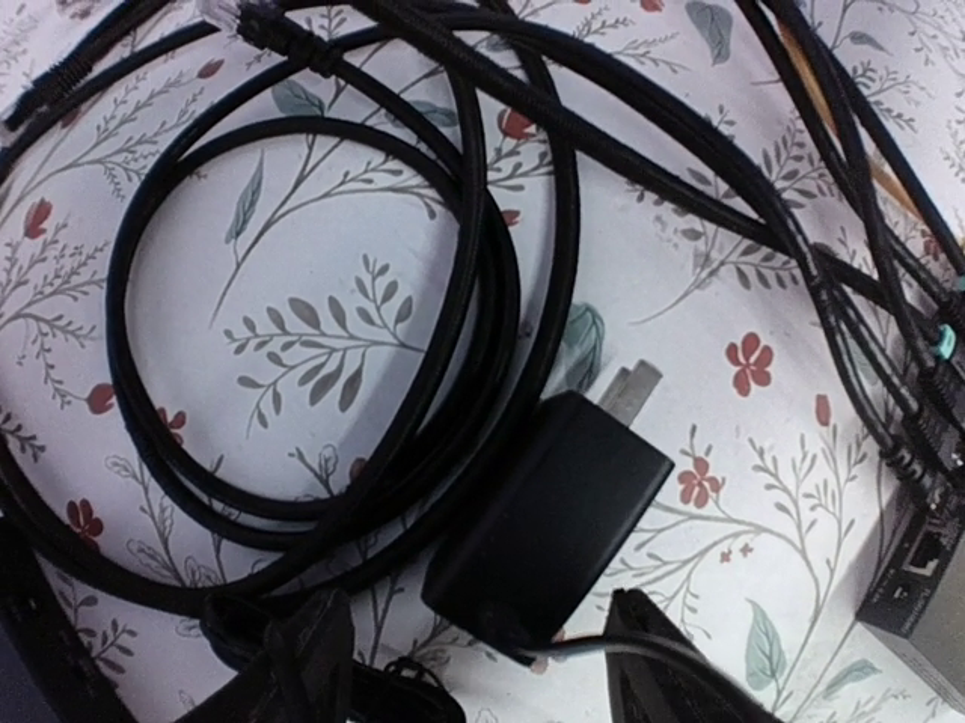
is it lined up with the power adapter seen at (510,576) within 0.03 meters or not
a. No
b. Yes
b
